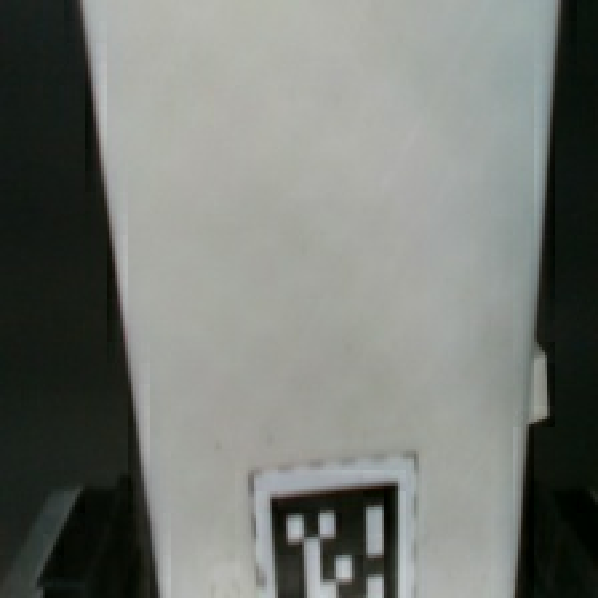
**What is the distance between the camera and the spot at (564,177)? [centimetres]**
22 centimetres

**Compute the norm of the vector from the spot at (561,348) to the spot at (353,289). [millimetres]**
234 millimetres

